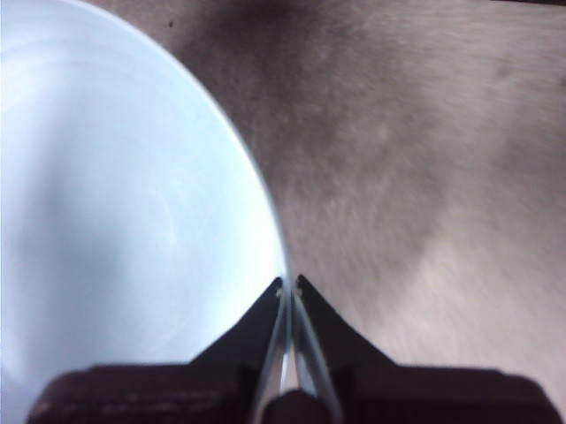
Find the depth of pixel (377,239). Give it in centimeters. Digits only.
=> 20
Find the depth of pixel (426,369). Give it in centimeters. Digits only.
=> 6
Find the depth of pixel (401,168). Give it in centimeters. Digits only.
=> 20
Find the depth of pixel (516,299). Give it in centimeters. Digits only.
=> 18
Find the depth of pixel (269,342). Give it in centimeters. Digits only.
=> 9
